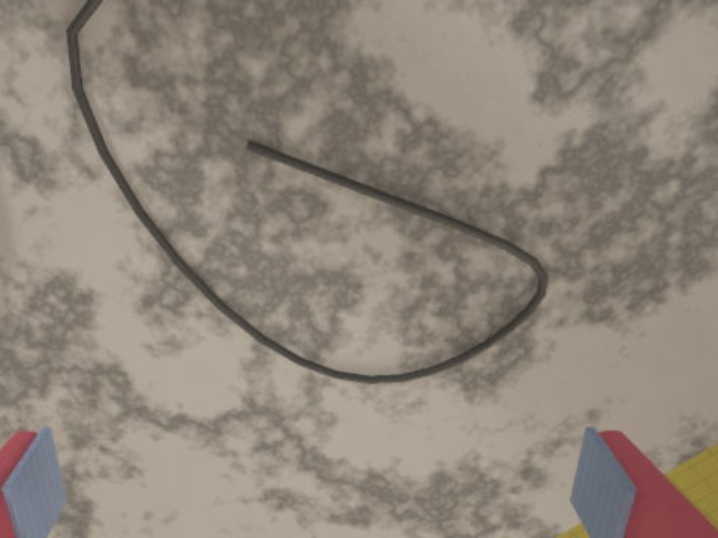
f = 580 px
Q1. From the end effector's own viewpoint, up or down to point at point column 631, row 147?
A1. up

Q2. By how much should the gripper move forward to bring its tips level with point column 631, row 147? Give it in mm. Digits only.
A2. 141

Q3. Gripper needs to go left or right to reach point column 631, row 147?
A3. right

